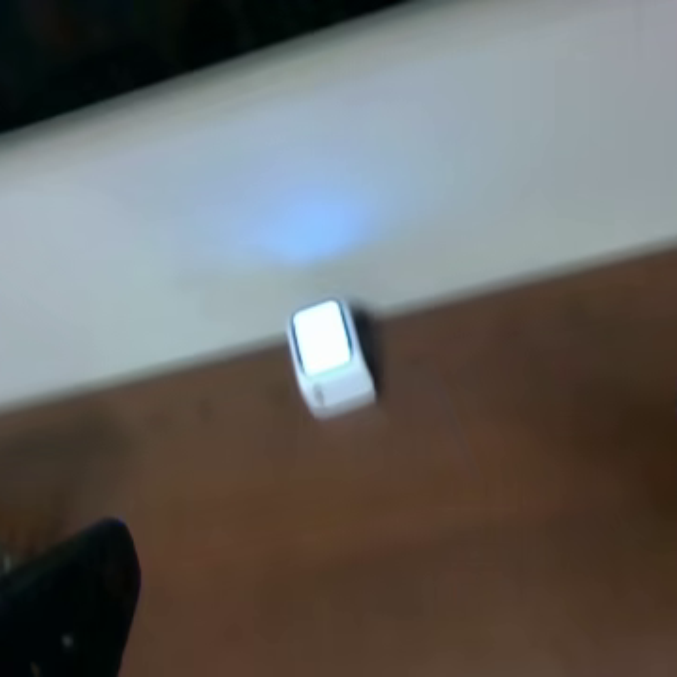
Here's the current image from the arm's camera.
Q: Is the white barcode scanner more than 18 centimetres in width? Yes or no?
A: No.
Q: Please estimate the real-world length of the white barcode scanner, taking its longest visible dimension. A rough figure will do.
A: 14 centimetres.
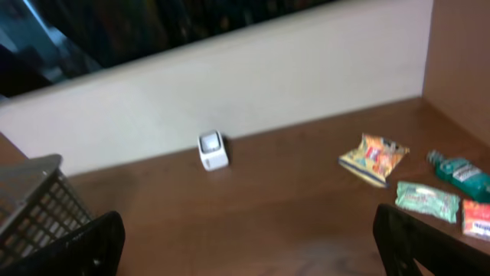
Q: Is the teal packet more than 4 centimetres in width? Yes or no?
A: Yes.
